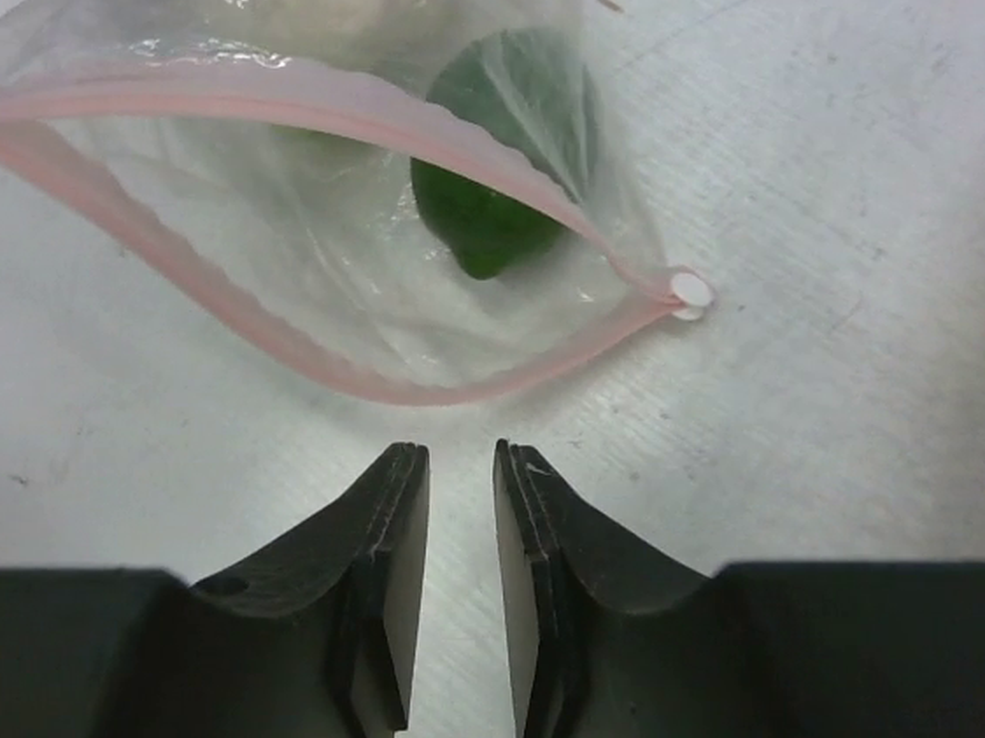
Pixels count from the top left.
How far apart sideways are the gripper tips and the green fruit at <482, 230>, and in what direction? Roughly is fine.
4 millimetres to the right
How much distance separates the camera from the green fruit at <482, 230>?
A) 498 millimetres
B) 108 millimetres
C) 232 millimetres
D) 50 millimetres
C) 232 millimetres
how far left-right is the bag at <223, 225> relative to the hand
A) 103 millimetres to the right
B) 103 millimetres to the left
B) 103 millimetres to the left
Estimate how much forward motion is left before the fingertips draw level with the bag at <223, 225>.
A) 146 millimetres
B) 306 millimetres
A) 146 millimetres
